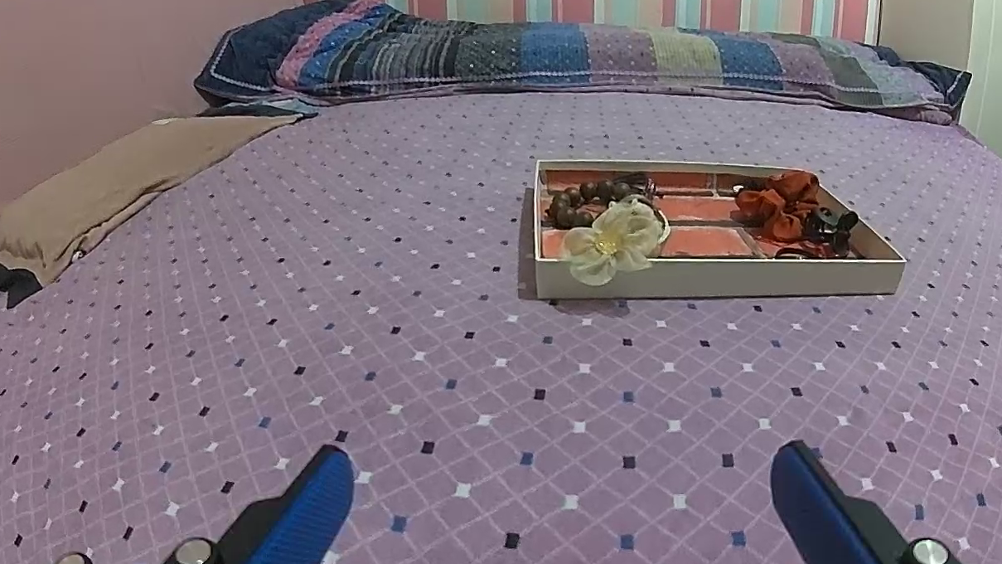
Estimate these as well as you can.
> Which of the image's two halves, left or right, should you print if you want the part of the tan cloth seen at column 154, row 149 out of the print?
right
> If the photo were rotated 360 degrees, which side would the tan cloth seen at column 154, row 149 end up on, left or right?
left
